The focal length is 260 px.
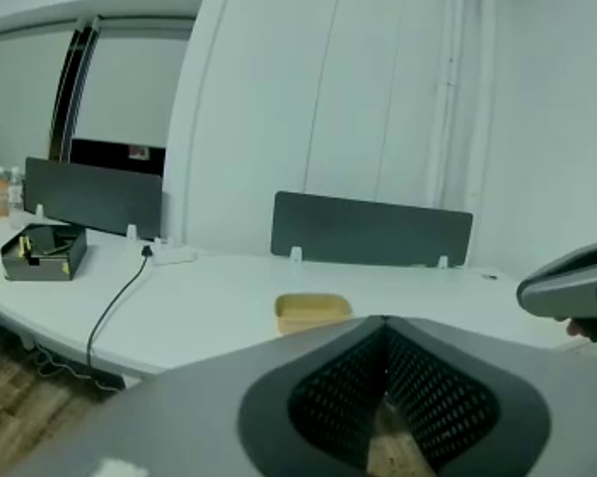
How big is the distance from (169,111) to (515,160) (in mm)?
1643

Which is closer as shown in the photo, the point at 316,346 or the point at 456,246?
the point at 316,346

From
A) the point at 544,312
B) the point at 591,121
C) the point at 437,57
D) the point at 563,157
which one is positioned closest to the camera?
the point at 544,312

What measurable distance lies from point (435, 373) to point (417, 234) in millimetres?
970

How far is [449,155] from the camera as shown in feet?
3.157

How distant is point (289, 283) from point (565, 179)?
41.94 inches

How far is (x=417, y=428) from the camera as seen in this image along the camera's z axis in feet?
0.251

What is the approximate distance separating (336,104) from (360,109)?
102 mm

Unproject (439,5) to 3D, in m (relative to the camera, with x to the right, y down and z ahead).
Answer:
(0.599, -1.121, 0.793)

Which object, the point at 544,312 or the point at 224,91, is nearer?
the point at 544,312

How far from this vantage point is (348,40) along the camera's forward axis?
877 mm

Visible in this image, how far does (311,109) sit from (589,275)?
1027mm

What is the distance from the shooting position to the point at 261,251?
1104 mm

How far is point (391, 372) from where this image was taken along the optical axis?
0.097 metres

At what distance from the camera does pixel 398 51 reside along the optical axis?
2.871 ft

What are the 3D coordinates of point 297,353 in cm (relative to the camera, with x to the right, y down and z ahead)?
(-0.1, 3.5, 8.0)

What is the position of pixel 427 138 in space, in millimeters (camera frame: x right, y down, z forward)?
(546, -433, 963)

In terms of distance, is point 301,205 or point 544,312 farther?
point 301,205

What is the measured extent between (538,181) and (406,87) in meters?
0.708

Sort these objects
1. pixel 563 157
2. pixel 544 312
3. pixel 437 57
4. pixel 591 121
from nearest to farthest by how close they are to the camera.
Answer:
pixel 544 312
pixel 591 121
pixel 563 157
pixel 437 57

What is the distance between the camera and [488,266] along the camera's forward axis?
982mm

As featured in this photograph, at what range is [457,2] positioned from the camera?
72.3cm

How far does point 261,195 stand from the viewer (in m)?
1.049
